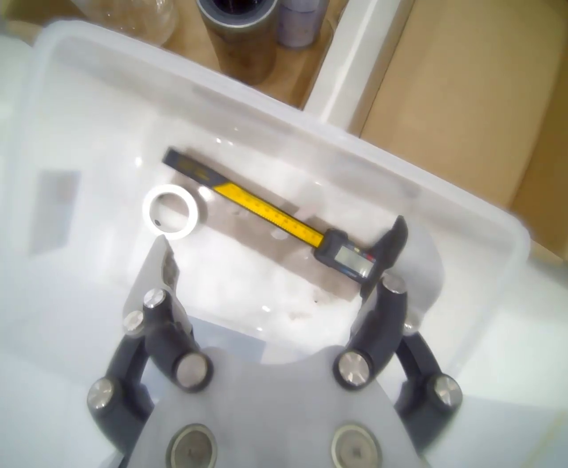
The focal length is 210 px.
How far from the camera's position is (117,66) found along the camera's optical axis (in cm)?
11.7

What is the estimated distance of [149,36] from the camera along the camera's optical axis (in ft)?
0.529

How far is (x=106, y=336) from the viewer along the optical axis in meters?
0.225

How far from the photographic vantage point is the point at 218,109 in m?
0.126

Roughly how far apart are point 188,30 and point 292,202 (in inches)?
6.98

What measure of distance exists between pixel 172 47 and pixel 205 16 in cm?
8.6

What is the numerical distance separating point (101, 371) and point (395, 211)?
369 mm

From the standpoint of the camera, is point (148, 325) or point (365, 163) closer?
point (148, 325)

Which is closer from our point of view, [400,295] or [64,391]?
[400,295]

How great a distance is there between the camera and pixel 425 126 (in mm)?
201

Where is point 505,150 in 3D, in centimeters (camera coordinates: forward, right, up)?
(20.6, 24.4, 8.0)

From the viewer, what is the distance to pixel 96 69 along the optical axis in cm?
12.0

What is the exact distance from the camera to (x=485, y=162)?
208 mm

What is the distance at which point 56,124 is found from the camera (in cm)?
18.8

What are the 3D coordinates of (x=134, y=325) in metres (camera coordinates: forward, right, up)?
(0.075, -0.051, -0.036)

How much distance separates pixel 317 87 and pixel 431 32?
5.06 inches
